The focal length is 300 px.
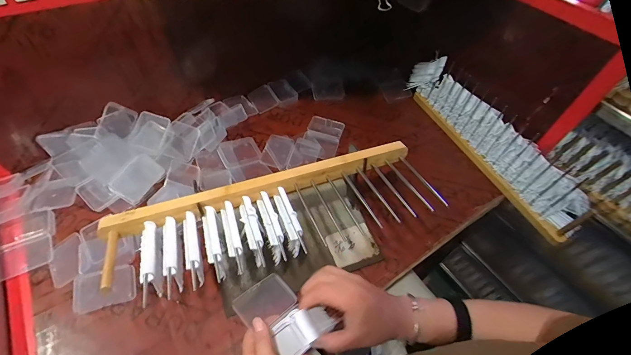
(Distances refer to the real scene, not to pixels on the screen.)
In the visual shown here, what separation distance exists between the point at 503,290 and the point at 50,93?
1.33 m

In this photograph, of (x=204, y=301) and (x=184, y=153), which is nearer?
(x=204, y=301)

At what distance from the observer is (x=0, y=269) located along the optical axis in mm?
519

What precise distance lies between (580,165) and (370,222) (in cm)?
51.1

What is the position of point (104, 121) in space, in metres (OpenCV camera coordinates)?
(-0.427, -0.114, 0.617)

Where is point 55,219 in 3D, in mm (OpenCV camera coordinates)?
(-502, 81, 589)

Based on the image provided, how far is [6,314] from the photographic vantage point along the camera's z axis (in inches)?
19.03

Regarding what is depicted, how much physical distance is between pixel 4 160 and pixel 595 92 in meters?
1.15

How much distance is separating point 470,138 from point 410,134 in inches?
5.38

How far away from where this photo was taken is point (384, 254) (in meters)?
0.58

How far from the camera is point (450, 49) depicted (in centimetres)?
73.2

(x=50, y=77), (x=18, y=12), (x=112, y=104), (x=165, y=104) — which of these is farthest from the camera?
(x=165, y=104)

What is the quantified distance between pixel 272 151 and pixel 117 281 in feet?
1.25

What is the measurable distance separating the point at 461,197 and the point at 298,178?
0.38 m

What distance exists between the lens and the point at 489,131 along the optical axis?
2.222 feet

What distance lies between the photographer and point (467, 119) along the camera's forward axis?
2.367 ft

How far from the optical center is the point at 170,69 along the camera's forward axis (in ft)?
2.16

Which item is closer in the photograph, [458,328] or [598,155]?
[458,328]

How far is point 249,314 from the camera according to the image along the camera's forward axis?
49.3cm

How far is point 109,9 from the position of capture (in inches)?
20.81

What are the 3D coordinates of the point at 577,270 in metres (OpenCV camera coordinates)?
(0.692, 0.245, 0.803)

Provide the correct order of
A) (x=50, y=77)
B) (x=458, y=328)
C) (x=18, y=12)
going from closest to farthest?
1. (x=458, y=328)
2. (x=18, y=12)
3. (x=50, y=77)

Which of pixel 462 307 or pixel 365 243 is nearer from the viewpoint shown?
pixel 462 307
